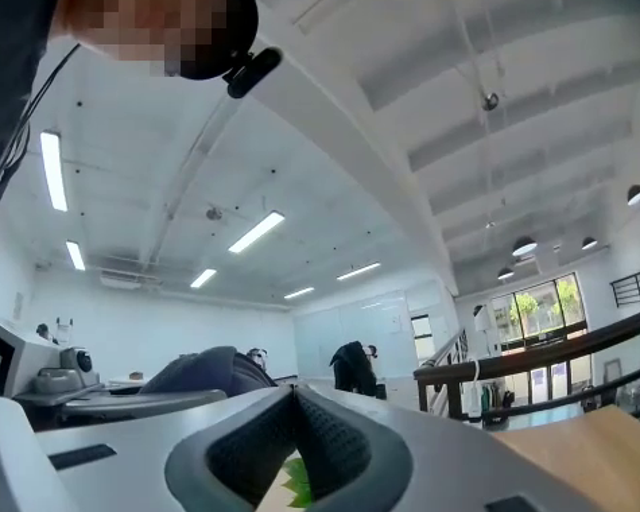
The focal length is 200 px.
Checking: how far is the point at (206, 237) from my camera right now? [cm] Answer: 379.6 cm
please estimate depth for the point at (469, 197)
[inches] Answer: 143.6 in
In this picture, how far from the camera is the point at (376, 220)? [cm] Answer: 444.0 cm
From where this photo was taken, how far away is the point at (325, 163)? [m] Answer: 2.953 m
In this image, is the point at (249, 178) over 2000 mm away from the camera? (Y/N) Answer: Y
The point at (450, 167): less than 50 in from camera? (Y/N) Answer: N
